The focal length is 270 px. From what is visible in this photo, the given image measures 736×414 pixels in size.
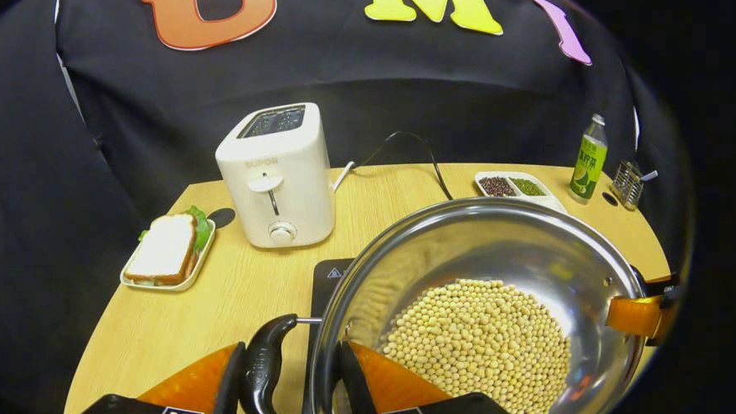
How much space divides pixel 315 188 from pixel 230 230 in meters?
0.163

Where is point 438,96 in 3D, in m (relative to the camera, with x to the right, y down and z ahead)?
(0.162, -0.264, 0.516)

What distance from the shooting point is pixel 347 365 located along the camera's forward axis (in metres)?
0.103

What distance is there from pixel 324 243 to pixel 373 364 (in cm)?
23.5

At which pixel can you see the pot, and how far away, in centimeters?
(480,331), 18.7 centimeters

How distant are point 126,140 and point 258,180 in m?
0.484

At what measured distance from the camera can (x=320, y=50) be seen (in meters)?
0.425

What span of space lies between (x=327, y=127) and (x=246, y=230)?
1.044 feet

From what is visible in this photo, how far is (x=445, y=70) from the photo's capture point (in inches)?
19.00

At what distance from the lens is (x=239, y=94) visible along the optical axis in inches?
17.32

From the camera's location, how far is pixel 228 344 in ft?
0.637

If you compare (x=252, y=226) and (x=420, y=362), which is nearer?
(x=420, y=362)

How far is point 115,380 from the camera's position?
118 millimetres

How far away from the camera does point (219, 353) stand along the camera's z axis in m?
0.102

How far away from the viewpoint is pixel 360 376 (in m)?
0.094

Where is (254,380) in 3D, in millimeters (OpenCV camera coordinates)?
(-49, 93, 92)

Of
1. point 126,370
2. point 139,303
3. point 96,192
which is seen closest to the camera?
point 126,370
